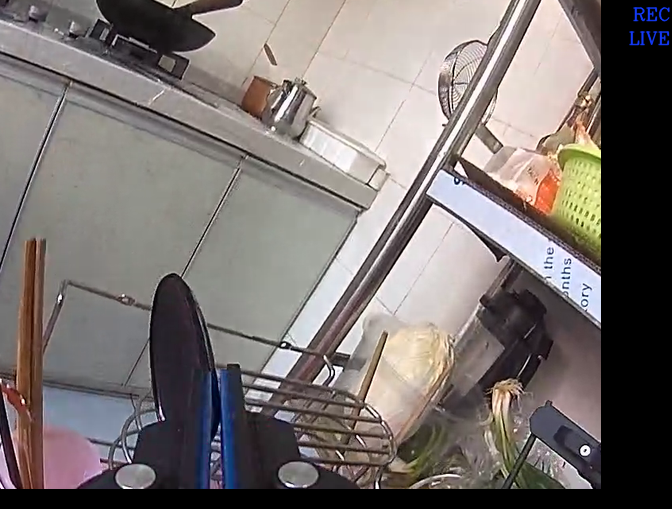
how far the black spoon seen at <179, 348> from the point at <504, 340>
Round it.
The distance of the black spoon seen at <179, 348> from the point at <504, 340> is about 71 cm.

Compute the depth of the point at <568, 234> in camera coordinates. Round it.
Looking through the camera, the point at <568, 234> is about 47 cm away.

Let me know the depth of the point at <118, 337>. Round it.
Seen from the camera, the point at <118, 337> lies at a depth of 109 cm.

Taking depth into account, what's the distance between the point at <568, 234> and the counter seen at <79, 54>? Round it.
From the point at <568, 234> to the counter seen at <79, 54> it is 78 cm.

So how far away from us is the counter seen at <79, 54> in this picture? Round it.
The range from the camera to the counter seen at <79, 54> is 73 cm.

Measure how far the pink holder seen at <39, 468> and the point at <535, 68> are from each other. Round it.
Measured in 3D, the distance from the pink holder seen at <39, 468> to the point at <535, 68> is 113 cm.

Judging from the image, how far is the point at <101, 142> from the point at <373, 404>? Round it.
A string stretched from the point at <101, 142> to the point at <373, 404> would measure 65 cm.

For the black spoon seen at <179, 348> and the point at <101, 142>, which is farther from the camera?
Between the black spoon seen at <179, 348> and the point at <101, 142>, the more distant from the lens is the point at <101, 142>.

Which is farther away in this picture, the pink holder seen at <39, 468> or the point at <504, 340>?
Of the pink holder seen at <39, 468> and the point at <504, 340>, the one sitting further away is the point at <504, 340>.

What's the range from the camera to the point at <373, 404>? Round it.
The depth at the point at <373, 404> is 59 cm.

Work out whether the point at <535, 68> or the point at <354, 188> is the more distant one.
In terms of distance to the camera, between the point at <535, 68> and the point at <354, 188> the larger belongs to the point at <354, 188>.

